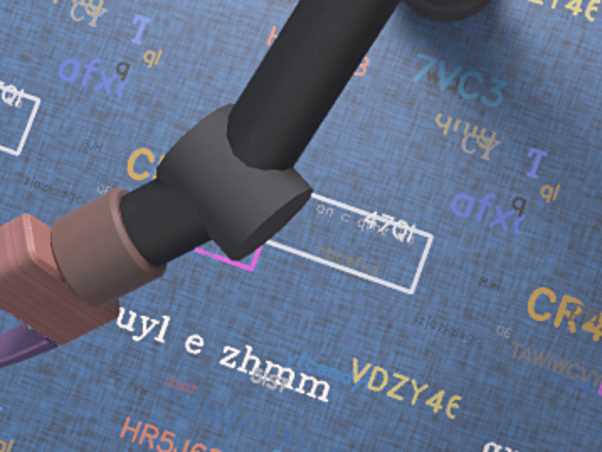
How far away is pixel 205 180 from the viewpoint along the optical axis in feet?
3.598

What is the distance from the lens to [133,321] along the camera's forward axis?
4.779ft

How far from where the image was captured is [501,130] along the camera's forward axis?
1.470m

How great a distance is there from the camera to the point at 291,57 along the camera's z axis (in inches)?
42.35

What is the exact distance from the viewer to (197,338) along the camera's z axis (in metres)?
1.452

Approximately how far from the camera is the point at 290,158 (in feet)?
3.614

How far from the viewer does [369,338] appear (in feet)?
4.746

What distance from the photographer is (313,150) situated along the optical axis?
4.836 feet
